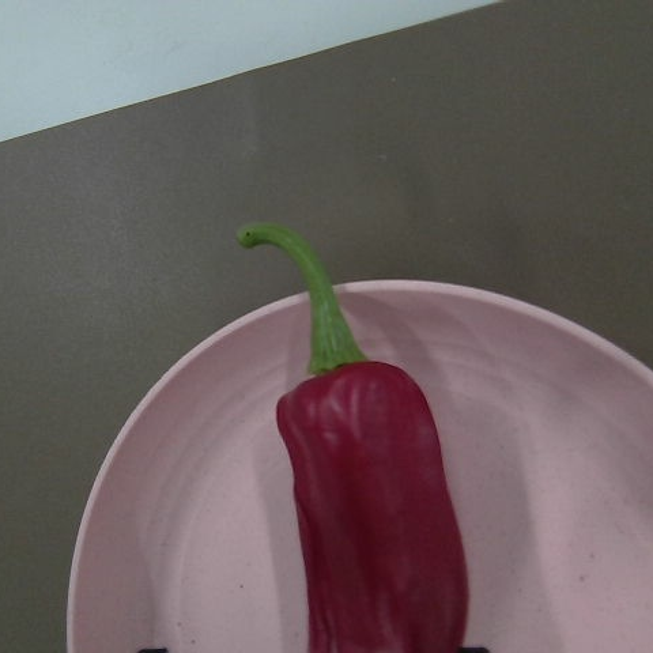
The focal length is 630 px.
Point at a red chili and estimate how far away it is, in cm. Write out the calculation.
Location: (380, 533)
Edges: (287, 449), (434, 424)
Size in pixels = sqrt((434 - 287)^2 + (449 - 424)^2) = 149 px
True size: about 4.1 cm
Depth = focal length * true size / size in pixels = 630 * 4.1 / 149 = 17.3 cm
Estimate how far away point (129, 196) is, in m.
0.26
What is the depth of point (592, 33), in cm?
19.6
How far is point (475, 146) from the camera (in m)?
0.21
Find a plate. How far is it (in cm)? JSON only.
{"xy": [573, 448], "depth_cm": 17.3}
